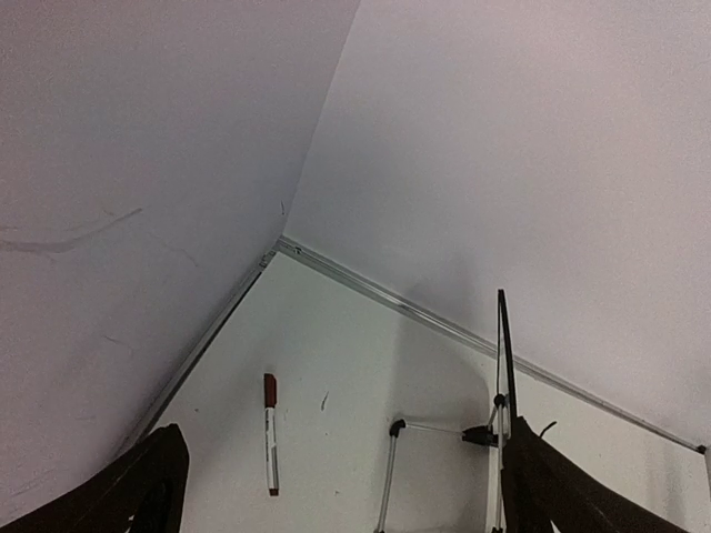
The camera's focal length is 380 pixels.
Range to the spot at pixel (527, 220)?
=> The spot at pixel (527, 220) sits about 47.1 centimetres away.
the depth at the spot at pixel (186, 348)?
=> Roughly 40.9 centimetres from the viewpoint.
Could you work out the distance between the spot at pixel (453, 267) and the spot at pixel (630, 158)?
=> Best guess: 30.4 centimetres.
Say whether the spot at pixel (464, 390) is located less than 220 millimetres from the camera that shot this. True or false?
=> False.
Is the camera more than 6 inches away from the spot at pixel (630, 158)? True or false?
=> True.
